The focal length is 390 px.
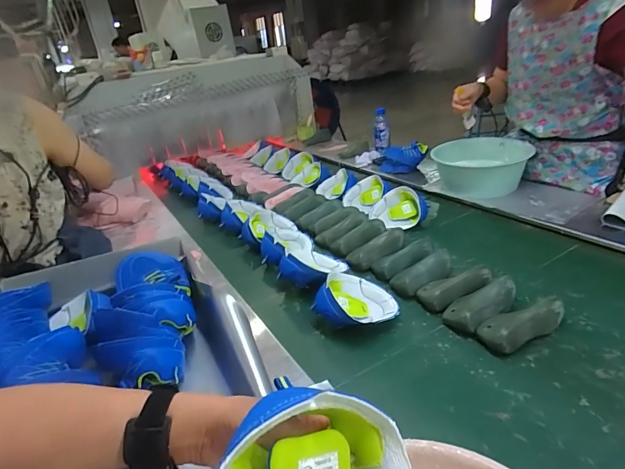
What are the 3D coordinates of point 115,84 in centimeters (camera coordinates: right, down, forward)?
(-92.5, -70.5, 182.2)

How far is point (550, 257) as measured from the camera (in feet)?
3.16

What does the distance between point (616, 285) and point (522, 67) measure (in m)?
0.71

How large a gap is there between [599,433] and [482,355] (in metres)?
0.20

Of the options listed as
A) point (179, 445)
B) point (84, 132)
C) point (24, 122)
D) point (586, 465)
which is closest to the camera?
point (179, 445)

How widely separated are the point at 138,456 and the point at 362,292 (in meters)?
0.60

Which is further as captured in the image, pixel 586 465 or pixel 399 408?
pixel 399 408

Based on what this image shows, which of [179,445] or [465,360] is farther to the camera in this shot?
[465,360]

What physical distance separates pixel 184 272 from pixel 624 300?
3.084 ft

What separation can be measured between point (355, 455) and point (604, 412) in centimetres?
50.1

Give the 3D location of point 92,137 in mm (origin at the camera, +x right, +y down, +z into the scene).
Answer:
(-1031, -453, 1821)

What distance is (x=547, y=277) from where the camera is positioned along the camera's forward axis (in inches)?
35.38

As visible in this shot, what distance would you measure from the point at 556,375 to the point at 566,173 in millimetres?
824

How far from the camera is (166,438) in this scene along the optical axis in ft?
1.05

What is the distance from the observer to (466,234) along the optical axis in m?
1.11

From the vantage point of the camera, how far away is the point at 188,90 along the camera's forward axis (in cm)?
201.5

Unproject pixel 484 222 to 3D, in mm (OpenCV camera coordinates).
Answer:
(516, -35, 1166)

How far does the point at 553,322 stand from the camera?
0.72 m

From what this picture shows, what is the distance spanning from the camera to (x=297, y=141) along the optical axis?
2304 mm

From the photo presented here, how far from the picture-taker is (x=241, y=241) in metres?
1.21

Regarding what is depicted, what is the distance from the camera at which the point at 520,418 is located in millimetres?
591

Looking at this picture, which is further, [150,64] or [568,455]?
[150,64]

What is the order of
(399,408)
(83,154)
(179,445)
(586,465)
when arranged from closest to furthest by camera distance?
(179,445) < (586,465) < (399,408) < (83,154)
